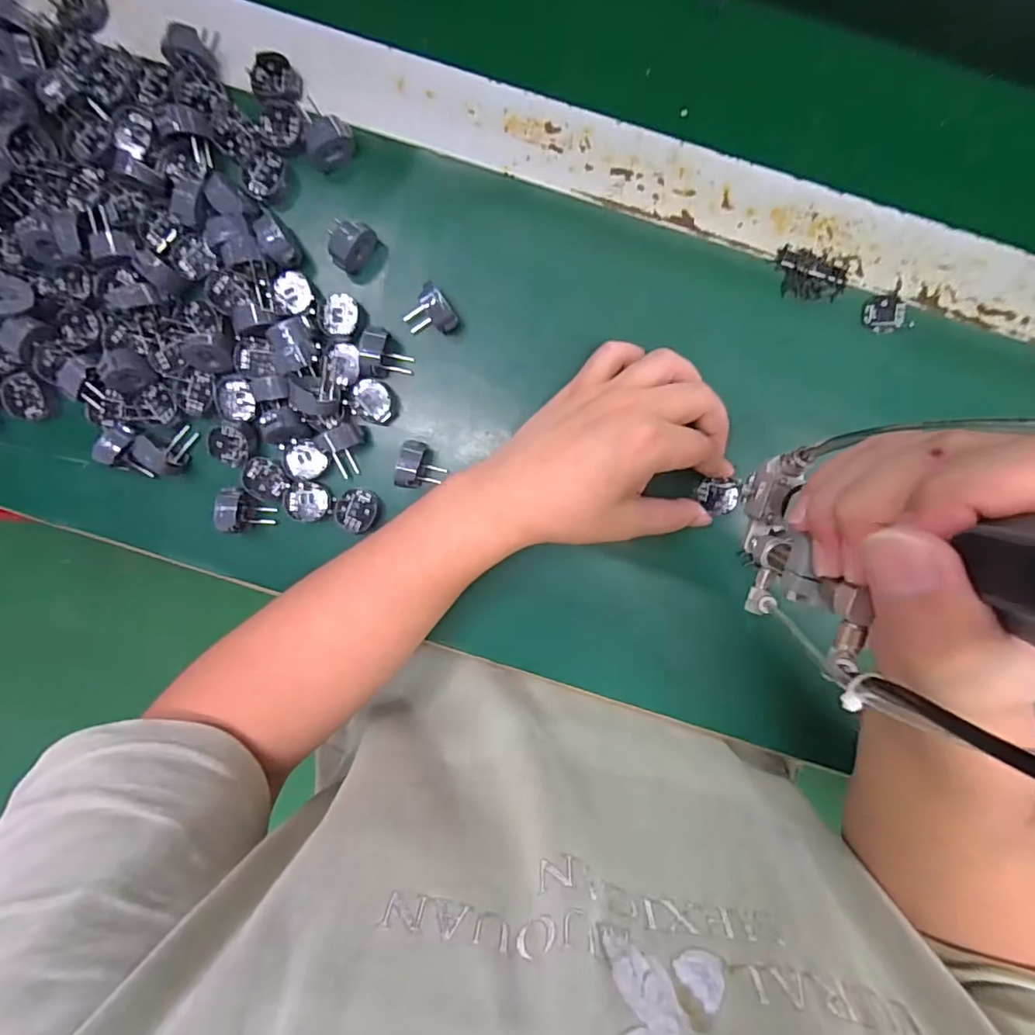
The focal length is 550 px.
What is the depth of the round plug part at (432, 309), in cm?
33.7
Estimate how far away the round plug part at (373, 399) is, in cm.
35.1
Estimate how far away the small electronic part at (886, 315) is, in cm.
34.2
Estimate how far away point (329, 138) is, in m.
0.317
